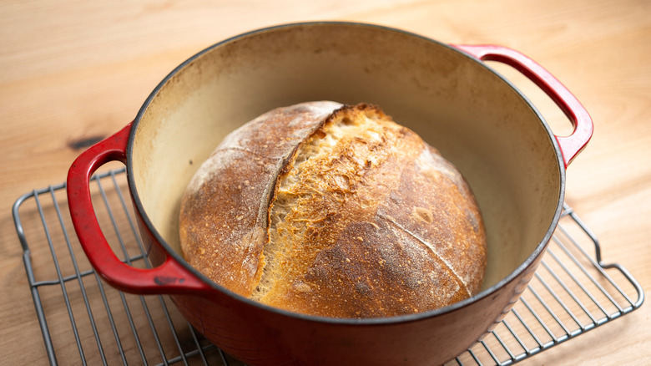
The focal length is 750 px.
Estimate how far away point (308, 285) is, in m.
0.461
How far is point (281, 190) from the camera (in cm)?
48.6
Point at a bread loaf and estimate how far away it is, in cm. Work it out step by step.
Pixel: (335, 216)
Edge pixels: (184, 194), (485, 239)
Span in pixels = sqrt((485 - 184)**2 + (239 - 194)**2) = 304 px
Physical span ~ 19.7 cm
Distance = focal length * physical span / span in pixels = 750 * 19.7 / 304 = 48.6 cm
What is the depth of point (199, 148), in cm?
59.3
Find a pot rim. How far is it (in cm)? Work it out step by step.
Pixel: (326, 318)
Edge pixels: (129, 158), (557, 225)
Span in pixels = sqrt((557 - 129)**2 + (225 - 158)**2) = 433 px
Physical span ~ 23.9 cm
Distance = focal length * physical span / span in pixels = 750 * 23.9 / 433 = 41.4 cm
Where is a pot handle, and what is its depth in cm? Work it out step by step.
Pixel: (98, 241)
Edge pixels: (78, 157), (154, 292)
Span in pixels = sqrt((154 - 78)**2 + (292 - 157)**2) = 155 px
Physical span ~ 8.6 cm
Distance = focal length * physical span / span in pixels = 750 * 8.6 / 155 = 41.6 cm
